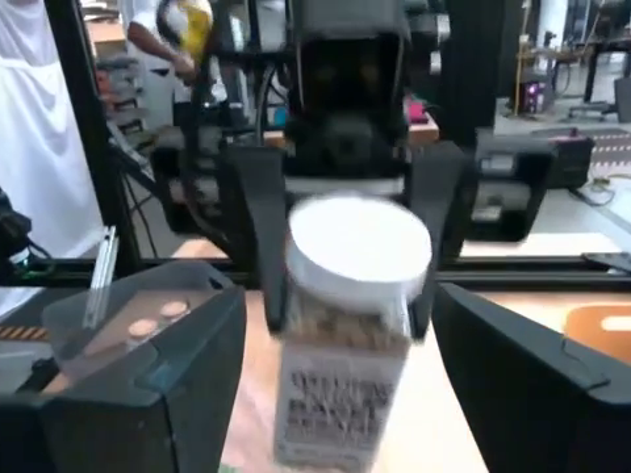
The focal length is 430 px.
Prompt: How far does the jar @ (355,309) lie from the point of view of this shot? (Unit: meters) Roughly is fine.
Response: 0.13 m

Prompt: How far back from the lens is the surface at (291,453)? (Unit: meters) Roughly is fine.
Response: 0.16 m

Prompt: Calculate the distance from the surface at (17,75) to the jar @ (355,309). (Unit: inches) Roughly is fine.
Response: 117 in

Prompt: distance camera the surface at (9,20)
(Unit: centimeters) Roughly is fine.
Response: 227 cm

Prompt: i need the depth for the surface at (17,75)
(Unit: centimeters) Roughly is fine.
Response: 234 cm

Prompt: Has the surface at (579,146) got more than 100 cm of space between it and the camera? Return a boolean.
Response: true

